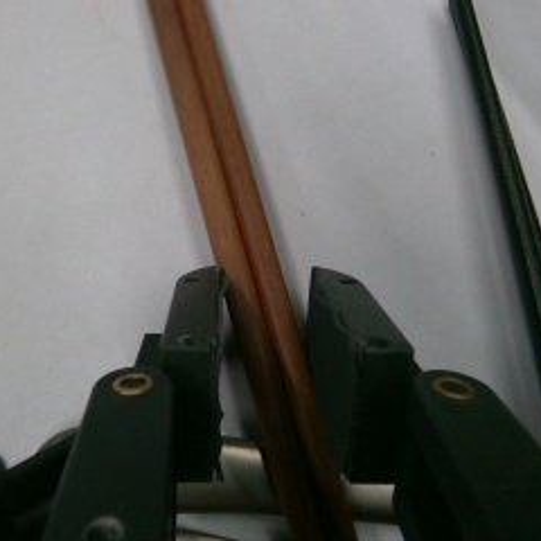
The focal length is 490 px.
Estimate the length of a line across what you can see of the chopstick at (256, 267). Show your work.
Actual span ≈ 1.0 cm
Opposite edges: (229, 275), (278, 261)
Span in the image = √((278 - 229)² + (275 - 261)²) = 51 px
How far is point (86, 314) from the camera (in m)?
0.113
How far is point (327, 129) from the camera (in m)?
0.125
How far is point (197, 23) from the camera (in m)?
0.132
